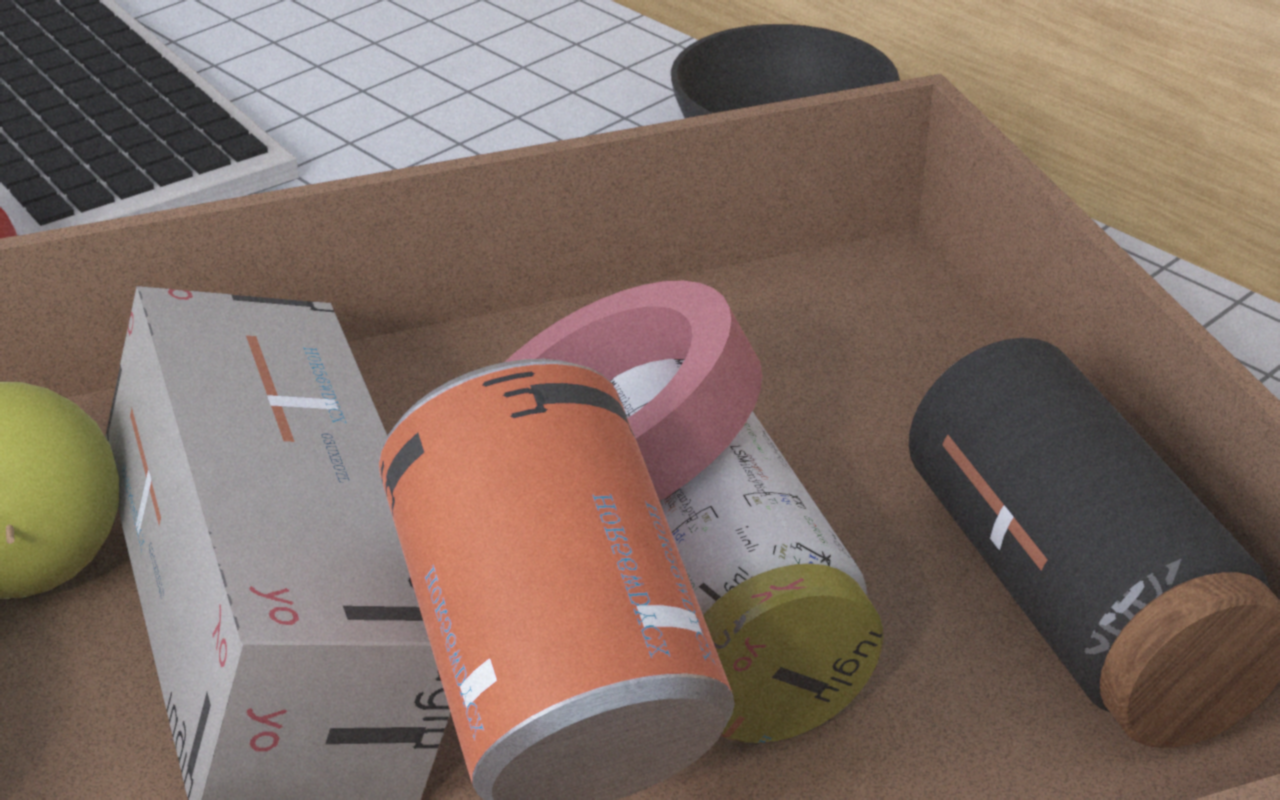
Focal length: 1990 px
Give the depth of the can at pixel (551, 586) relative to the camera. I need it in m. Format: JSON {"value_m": 0.521}
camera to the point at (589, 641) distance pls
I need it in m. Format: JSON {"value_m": 0.512}
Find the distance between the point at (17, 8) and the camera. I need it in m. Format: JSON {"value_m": 1.034}
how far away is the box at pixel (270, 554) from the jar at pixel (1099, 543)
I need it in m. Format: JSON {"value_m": 0.257}
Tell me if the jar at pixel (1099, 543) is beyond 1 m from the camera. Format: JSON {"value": false}
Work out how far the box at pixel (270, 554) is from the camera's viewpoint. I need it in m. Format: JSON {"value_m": 0.589}
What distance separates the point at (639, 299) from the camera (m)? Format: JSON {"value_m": 0.697}
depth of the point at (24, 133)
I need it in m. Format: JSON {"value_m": 0.929}
